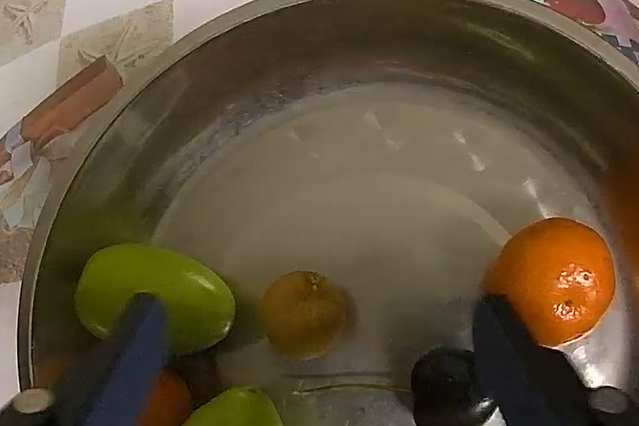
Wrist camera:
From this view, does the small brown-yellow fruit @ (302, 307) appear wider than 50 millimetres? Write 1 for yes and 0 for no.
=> 0
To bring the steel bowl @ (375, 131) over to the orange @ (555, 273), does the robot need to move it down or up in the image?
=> down
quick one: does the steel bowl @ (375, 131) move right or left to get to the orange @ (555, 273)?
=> right
